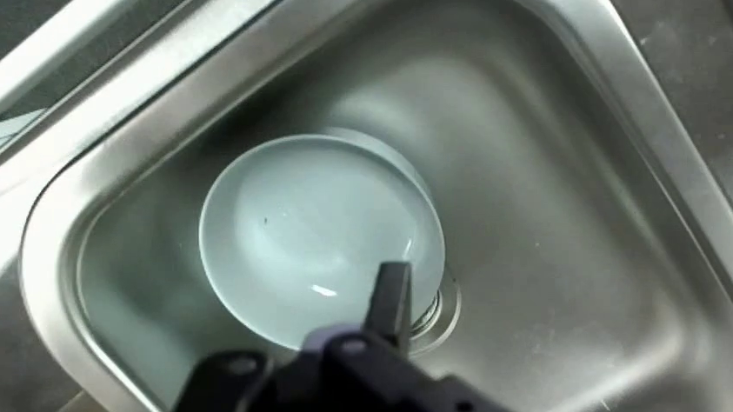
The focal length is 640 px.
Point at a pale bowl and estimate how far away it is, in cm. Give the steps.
Pixel: (313, 229)
Opposite edges: (200, 254), (440, 223)
Apparent size = sqrt((440 - 200)^2 + (254 - 223)^2) = 242 px
Physical size ≈ 18.1 cm
Distance = focal length * physical size / apparent size = 640 * 18.1 / 242 = 47.9 cm
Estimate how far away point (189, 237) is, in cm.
48.6
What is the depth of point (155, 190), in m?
0.430
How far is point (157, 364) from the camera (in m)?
0.452
